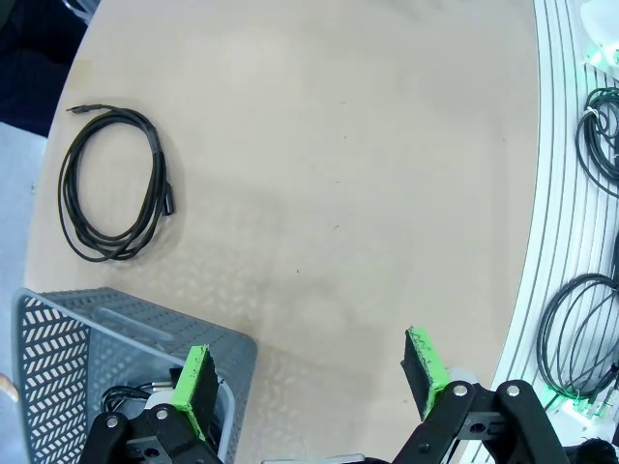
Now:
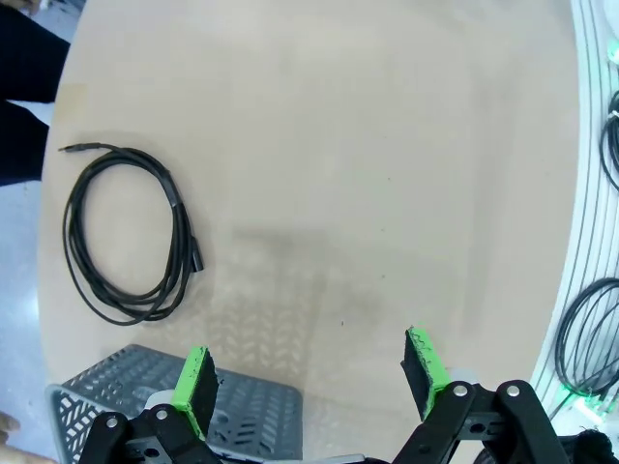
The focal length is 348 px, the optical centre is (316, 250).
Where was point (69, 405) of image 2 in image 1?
[32, 323]
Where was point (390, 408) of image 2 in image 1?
[346, 369]
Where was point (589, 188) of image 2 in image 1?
[566, 181]
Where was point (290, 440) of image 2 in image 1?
[229, 365]
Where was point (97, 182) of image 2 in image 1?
[95, 138]
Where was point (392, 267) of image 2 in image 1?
[347, 217]
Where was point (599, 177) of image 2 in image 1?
[576, 171]
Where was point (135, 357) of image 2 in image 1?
[104, 293]
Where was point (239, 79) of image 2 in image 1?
[223, 55]
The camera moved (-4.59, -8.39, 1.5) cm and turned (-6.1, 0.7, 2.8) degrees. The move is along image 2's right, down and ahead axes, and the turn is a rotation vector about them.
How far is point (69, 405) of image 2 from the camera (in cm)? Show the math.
Same point in image 1: (32, 323)
Lens distortion: too large to triangulate
Depth by eye ≈ 23.6 cm
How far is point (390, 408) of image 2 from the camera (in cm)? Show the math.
Same point in image 1: (346, 369)
Lens distortion: too large to triangulate
Depth by eye ≈ 33.8 cm
